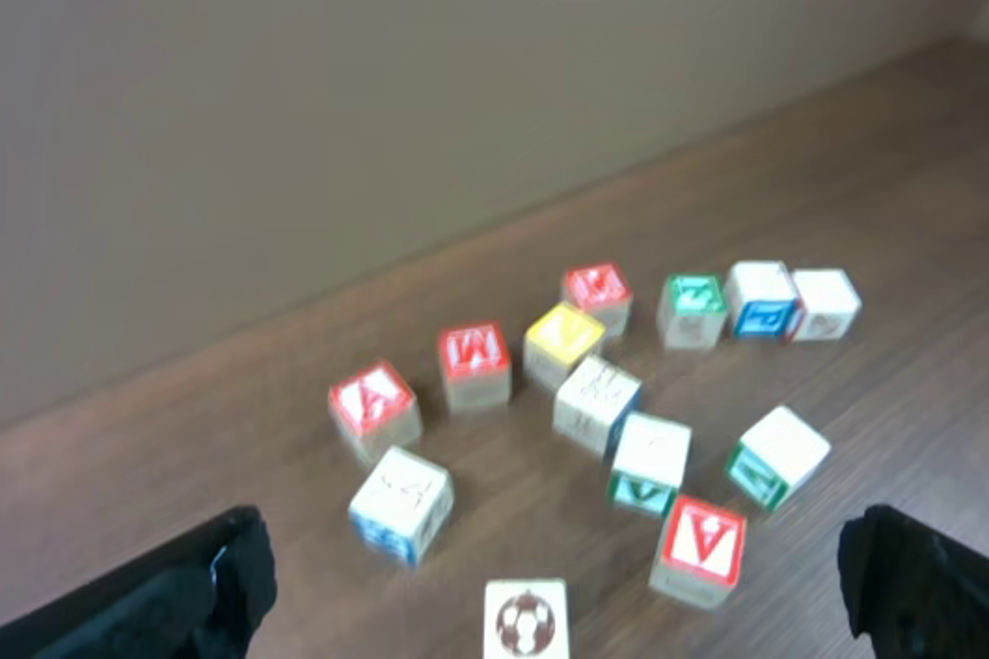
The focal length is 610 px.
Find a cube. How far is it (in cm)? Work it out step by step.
Pixel: (403, 503)
Endpoints: (378, 547), (425, 460)
Size in pixels = √((425 − 378)² + (547 − 460)²) = 99 px
Physical size ≈ 4.2 cm
Distance from the camera = focal length × physical size / size in pixels = 610 × 4.2 / 99 = 25.9 cm
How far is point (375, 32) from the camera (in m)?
0.284
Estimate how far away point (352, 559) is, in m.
0.256
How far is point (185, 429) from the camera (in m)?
0.292
